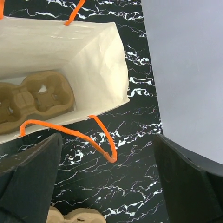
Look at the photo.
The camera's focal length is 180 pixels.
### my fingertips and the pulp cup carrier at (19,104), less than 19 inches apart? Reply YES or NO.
YES

